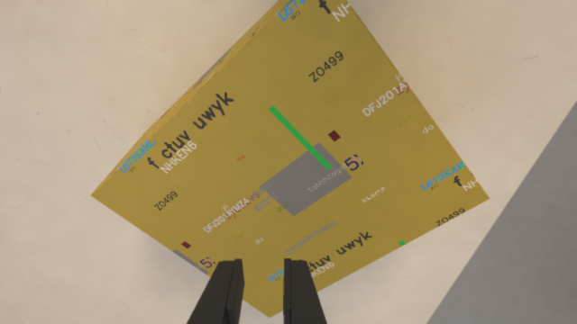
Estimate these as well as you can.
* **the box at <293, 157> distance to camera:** 18 cm
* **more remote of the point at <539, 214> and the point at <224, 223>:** The point at <539, 214>
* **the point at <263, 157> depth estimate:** 18 cm
